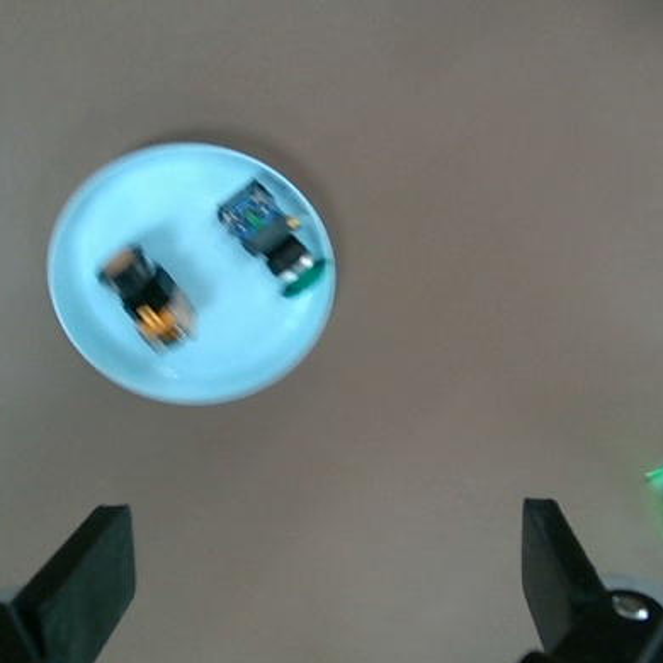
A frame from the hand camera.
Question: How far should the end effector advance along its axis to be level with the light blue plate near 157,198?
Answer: 27.5 centimetres

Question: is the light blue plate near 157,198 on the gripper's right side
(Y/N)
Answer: N

